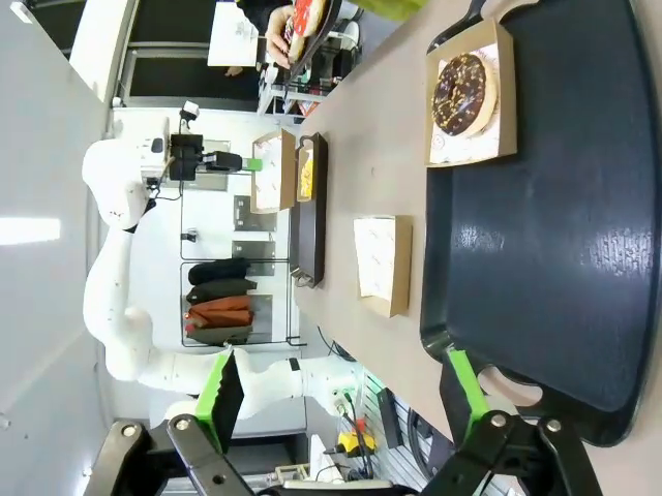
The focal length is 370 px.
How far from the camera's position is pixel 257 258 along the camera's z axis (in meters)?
4.24

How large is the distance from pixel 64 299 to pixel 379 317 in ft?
10.41

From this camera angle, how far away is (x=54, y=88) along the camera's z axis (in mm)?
2136

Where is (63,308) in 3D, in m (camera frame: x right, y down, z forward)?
(-2.318, 0.452, 2.643)

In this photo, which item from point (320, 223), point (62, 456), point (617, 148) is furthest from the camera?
point (62, 456)

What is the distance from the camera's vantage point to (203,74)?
3943 mm

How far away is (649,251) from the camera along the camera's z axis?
19.4 cm

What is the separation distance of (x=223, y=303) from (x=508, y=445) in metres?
4.02

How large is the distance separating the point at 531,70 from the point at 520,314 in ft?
0.76

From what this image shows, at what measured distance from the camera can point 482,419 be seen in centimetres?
9.7

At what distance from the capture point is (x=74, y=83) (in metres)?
2.47

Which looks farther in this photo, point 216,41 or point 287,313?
point 287,313

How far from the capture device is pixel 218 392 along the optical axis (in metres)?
0.12

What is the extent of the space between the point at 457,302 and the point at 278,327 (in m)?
4.10

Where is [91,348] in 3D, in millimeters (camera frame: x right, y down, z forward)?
(-2466, 951, 3223)

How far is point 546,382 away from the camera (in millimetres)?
281

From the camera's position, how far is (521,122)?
12.17 inches

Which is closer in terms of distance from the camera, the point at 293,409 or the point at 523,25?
the point at 523,25

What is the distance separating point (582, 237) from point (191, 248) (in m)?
4.15

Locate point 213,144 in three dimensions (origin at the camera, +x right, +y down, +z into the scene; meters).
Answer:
(-1.354, -1.282, 4.027)

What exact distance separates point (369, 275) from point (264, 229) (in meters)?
3.75

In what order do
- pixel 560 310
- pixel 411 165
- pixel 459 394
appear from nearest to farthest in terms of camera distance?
pixel 459 394, pixel 560 310, pixel 411 165

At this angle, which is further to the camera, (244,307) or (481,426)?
(244,307)
